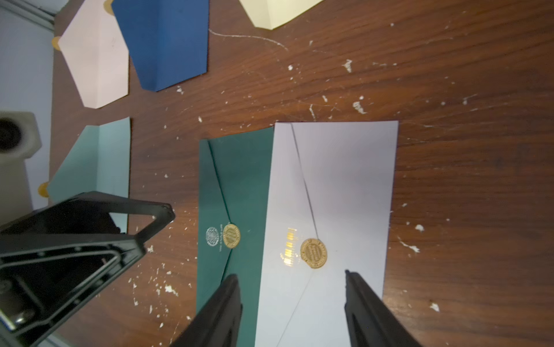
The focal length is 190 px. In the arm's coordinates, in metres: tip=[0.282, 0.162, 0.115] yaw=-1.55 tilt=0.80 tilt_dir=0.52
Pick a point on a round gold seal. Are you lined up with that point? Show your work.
Round gold seal: at (312, 248)
Spot straight below the gripper: (331, 254)
Offset right in the picture ~ -0.018 m
Offset up in the picture ~ 0.003 m
Picture right, in the arm's axes = (cos(yaw), sin(yaw)) = (cos(-1.55), sin(-1.55)) = (0.021, -1.000)
Picture up, in the arm's axes = (-sin(yaw), cos(yaw)) = (1.000, 0.021)
Move = offset right * picture right + offset up * picture up = -0.018 * (0.021, -1.000) + 0.003 * (1.000, 0.021) = (0.003, 0.018) m
Target = tip + move = (0.282, 0.162) + (0.003, 0.018) = (0.285, 0.180) m
Distance to move = sqrt(0.003**2 + 0.018**2) = 0.018 m
Lined up (within 0.02 m)? 0.018 < 0.02, so yes
